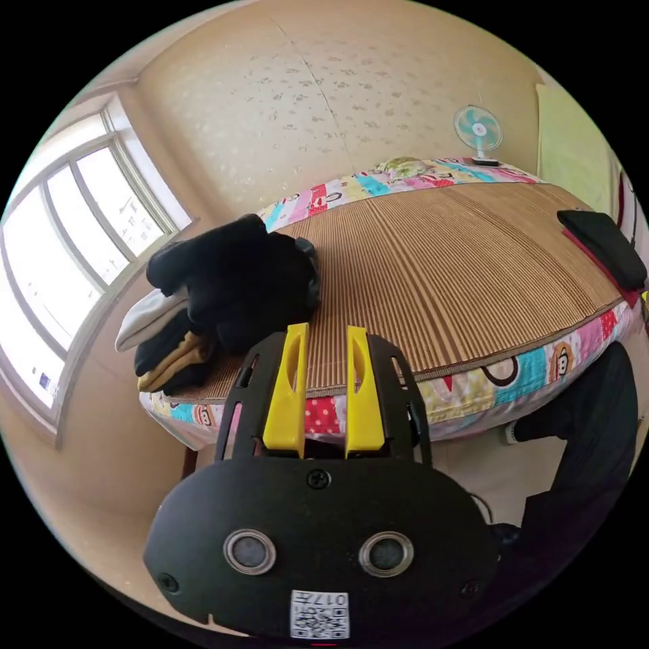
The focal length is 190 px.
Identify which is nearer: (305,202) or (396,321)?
(396,321)

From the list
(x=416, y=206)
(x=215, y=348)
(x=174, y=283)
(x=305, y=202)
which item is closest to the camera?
(x=174, y=283)

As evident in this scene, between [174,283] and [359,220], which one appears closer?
[174,283]

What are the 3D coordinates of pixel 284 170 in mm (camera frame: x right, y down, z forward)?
(-339, -1311, 1202)

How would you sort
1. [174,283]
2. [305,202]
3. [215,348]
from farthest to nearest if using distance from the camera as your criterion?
[305,202], [215,348], [174,283]

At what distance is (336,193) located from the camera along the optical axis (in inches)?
37.20

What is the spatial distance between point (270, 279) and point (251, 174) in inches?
63.90

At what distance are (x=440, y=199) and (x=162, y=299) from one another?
0.912 meters

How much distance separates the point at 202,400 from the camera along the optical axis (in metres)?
0.341

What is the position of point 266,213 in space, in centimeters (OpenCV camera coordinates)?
(-46.1, -90.3, 126.7)

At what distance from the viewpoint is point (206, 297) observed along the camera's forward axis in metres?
0.273

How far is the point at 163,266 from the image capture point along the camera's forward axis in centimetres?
23.8

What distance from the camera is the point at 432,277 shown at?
1.086ft

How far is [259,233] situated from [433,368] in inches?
13.35

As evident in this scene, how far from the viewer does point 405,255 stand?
0.399 meters

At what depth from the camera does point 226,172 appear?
117.2cm

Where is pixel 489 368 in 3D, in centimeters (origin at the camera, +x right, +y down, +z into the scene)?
(21.9, 5.0, 20.0)

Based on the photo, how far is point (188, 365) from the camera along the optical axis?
1.102ft

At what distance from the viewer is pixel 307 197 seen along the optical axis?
1.126 meters

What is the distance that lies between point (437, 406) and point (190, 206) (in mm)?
2080

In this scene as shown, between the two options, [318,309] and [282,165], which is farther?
[282,165]

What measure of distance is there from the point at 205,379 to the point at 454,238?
682 millimetres

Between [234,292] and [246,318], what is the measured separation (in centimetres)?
5.0
